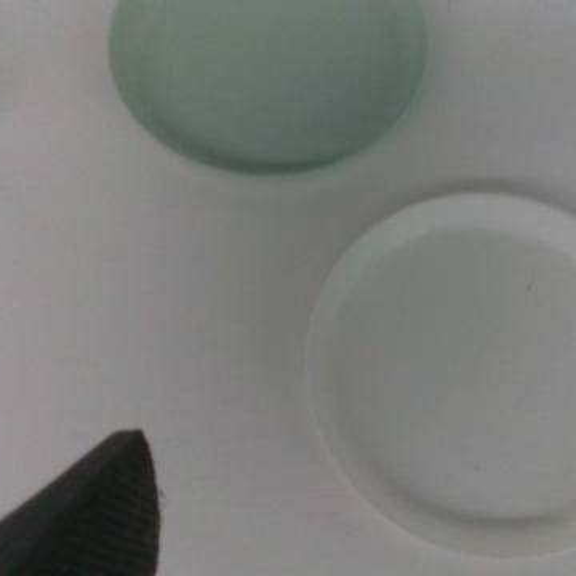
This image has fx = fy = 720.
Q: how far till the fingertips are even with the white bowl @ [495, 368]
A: Around 24.4 cm
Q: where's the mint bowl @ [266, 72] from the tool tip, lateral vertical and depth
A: Left by 6.0 cm, up by 3.7 cm, forward by 36.4 cm
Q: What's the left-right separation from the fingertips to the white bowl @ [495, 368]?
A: Right by 6.9 cm
